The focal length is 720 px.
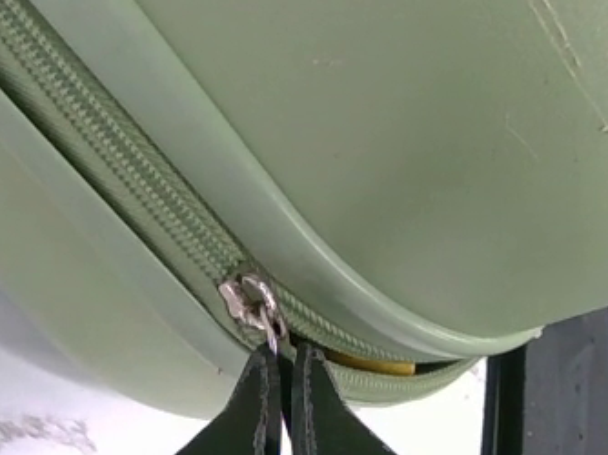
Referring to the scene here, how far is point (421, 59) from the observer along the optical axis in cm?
11.1

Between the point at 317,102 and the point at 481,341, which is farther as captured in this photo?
the point at 481,341

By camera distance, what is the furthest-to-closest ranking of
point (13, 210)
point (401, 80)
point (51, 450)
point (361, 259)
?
point (51, 450) > point (13, 210) > point (361, 259) > point (401, 80)

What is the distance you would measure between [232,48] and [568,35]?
52 millimetres

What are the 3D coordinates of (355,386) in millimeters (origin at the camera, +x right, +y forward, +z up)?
(11, 154, -35)

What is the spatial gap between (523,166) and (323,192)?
3.4 cm

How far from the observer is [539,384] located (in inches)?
18.01

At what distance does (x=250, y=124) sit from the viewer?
12.5 centimetres

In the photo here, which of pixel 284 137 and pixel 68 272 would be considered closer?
pixel 284 137

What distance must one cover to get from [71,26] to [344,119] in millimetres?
49

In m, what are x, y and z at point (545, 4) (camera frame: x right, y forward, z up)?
(0.035, 0.105, 0.032)

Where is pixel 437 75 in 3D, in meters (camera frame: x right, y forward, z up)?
(0.021, 0.112, 0.023)

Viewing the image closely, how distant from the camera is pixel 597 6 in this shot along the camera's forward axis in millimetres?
105

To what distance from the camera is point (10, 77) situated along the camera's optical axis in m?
0.132

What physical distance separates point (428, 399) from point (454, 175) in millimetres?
278

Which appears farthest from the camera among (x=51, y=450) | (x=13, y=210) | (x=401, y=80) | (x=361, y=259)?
(x=51, y=450)

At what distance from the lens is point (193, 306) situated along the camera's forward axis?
5.69 inches

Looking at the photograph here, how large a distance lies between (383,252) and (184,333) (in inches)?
1.86

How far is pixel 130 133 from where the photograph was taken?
130 millimetres

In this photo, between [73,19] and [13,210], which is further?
[13,210]

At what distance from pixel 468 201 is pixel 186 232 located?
52 millimetres

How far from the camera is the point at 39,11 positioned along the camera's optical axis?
0.123 m

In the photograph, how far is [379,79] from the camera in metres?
0.114
